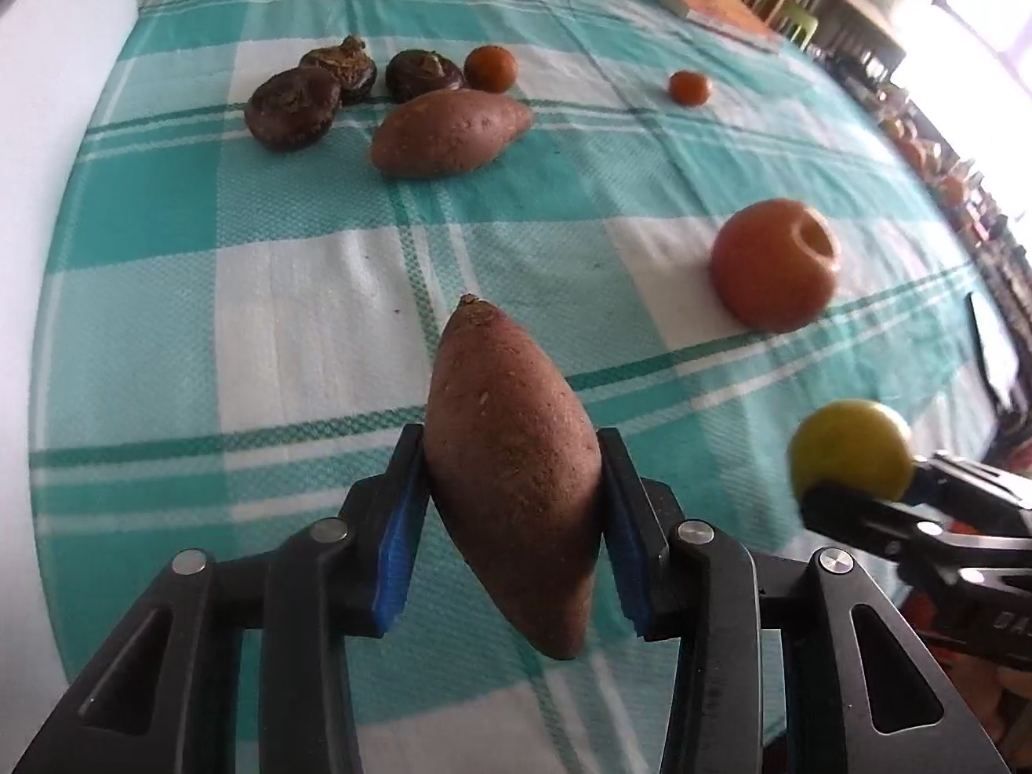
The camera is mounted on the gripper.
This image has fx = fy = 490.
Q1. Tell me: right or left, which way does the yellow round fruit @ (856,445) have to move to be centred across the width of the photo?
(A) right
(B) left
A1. (B)

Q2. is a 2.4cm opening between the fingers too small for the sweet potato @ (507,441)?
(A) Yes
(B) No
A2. (A)

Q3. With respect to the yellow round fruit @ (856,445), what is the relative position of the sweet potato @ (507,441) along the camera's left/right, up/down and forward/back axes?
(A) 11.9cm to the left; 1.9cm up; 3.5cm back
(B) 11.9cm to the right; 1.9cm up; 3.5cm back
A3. (A)

